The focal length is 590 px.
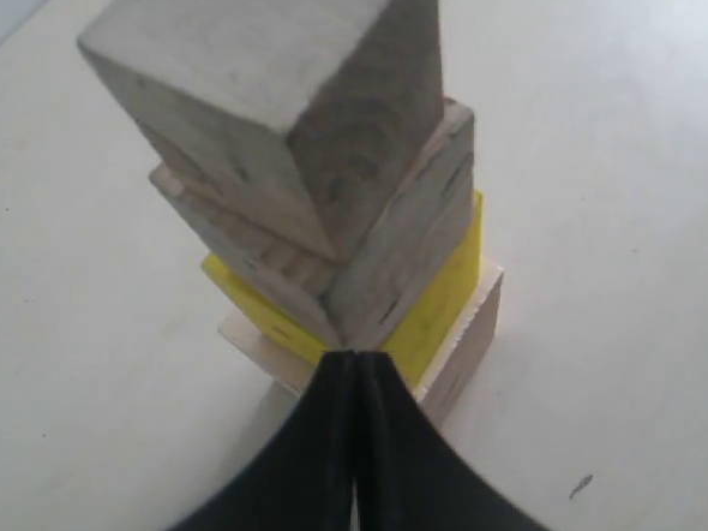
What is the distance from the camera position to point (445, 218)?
5.30 inches

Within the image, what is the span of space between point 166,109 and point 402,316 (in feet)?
0.270

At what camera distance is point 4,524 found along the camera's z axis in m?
0.288

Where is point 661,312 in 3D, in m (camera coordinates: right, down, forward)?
(0.144, 0.022, 0.281)

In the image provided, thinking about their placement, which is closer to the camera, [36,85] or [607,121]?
[607,121]

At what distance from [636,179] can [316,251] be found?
0.263 meters

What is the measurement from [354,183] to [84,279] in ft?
0.959

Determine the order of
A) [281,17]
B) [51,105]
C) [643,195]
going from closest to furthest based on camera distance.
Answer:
[281,17], [643,195], [51,105]

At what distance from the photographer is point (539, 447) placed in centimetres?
26.5

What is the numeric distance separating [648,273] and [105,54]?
0.276 m

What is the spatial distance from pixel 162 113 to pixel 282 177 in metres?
0.021

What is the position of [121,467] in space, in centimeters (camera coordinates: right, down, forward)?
(-11.1, 9.7, 29.1)

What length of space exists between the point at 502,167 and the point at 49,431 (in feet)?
0.900

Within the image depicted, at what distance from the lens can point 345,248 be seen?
0.103 m

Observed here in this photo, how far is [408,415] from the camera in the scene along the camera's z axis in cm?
9.1

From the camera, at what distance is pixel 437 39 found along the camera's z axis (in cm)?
9.4

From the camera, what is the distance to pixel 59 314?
1.092 ft

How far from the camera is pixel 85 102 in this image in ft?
1.319

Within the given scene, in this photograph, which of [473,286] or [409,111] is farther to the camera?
[473,286]

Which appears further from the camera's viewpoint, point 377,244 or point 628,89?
point 628,89

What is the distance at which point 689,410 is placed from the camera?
26.2 centimetres

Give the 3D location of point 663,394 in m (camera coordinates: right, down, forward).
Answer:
(0.136, 0.057, 0.266)

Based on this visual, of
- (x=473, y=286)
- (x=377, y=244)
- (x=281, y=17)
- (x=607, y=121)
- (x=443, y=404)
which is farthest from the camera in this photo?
(x=607, y=121)
